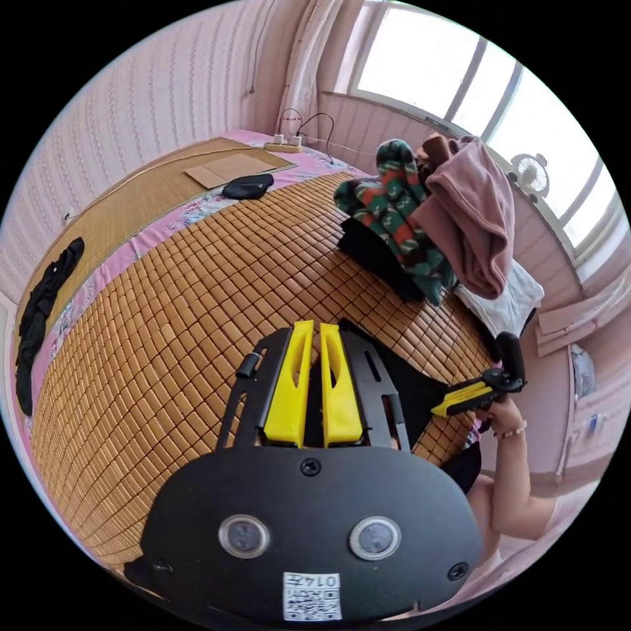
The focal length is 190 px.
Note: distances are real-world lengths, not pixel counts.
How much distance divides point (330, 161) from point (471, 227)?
89.2 centimetres

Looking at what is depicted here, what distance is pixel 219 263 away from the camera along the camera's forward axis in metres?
0.37

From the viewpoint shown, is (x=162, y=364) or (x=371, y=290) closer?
(x=162, y=364)

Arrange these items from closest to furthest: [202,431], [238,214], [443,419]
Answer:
[202,431], [443,419], [238,214]

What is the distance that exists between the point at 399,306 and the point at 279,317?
0.875 ft

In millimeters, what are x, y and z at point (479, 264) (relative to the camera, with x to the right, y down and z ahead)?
(277, -98, 234)

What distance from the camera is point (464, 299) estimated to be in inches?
15.94

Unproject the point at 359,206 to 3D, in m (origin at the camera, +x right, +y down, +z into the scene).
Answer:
(0.088, -0.237, 0.331)

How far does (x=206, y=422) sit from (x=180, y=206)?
0.64m

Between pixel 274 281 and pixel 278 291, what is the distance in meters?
0.03

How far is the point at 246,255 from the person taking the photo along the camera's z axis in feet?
1.27

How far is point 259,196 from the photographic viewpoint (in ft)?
1.60

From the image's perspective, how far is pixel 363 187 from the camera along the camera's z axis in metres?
0.30

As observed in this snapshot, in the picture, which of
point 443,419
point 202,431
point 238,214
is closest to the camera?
point 202,431

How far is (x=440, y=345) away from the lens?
1.225ft

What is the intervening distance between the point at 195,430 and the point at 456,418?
0.51 m

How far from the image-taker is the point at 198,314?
31.1 centimetres

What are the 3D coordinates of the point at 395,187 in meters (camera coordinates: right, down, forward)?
(0.145, -0.249, 0.271)

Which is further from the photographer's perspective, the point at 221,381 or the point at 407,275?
the point at 407,275

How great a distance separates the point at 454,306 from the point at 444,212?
1.010 feet

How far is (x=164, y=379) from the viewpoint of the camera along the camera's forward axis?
0.25 m

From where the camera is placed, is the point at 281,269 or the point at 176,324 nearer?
the point at 176,324

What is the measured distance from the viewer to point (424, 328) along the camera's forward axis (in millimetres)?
384
